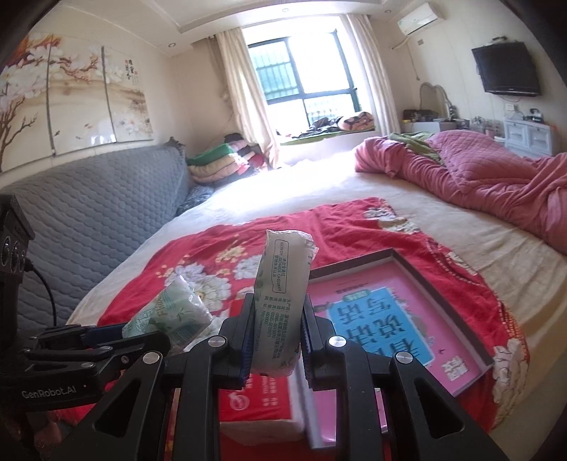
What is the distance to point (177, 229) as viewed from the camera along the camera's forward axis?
101.4 cm

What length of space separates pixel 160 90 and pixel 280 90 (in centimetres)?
202.7

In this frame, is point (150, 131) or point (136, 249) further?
point (150, 131)

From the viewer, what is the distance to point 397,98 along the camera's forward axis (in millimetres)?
2372

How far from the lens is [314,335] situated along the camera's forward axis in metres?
0.08

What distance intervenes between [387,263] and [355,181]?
2.336 ft

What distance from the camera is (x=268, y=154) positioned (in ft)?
8.47

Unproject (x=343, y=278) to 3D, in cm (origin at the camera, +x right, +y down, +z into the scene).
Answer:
(12.0, 6.8, 39.6)

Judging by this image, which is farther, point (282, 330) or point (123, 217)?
point (123, 217)

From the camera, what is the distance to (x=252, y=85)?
225.2cm

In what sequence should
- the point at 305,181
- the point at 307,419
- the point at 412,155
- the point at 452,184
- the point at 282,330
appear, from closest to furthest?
the point at 282,330 → the point at 307,419 → the point at 452,184 → the point at 412,155 → the point at 305,181

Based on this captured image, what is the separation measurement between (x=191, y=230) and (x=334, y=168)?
100.9 cm

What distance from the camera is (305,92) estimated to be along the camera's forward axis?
9.961 feet

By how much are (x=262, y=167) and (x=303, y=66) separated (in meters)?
2.21

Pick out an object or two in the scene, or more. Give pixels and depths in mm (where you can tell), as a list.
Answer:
- shallow box [397, 258]: 378 mm
- grey headboard [88, 212]
- pink book [386, 319]: 287 mm

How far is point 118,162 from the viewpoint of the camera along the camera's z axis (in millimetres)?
979

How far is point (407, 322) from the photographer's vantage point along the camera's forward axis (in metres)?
0.27

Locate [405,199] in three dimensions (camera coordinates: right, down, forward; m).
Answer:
(0.455, -0.157, 0.683)
